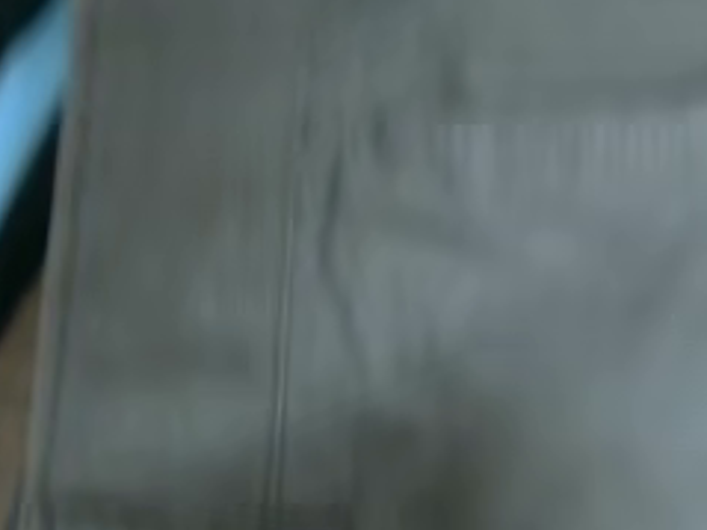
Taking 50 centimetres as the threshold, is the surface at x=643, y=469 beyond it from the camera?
No
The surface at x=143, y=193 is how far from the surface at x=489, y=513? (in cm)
Estimated: 10.0 centimetres.
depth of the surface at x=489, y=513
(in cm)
The surface at x=489, y=513 sits about 21.0 centimetres away.
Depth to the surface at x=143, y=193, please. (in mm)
202 millimetres.
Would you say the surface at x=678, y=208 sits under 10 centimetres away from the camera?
No
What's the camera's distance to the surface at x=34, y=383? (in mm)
About 204 millimetres.
